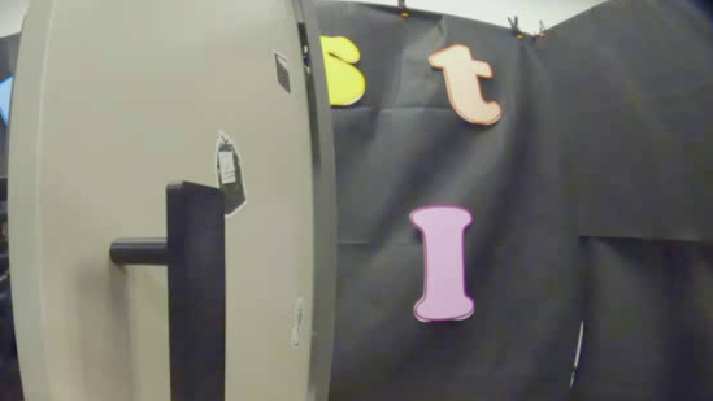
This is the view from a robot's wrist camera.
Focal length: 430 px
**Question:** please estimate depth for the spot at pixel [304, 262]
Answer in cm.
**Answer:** ~37.1cm

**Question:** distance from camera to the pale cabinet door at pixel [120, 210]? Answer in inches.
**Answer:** ~5.0in

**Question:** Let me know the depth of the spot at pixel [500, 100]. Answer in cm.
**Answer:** ~101.4cm

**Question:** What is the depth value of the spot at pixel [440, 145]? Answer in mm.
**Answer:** ~979mm

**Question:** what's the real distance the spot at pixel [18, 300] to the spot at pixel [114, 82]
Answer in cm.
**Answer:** ~9.7cm

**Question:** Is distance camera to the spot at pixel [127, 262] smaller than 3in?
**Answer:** No

